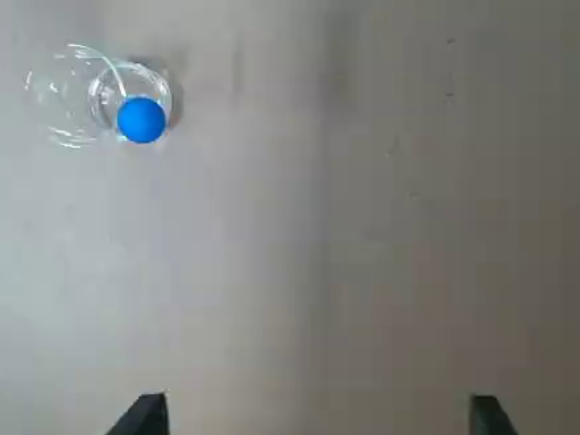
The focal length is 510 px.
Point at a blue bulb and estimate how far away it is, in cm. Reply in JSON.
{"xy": [143, 121], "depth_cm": 44.8}
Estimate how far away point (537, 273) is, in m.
0.59
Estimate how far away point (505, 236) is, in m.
0.59
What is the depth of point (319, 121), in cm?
57.0
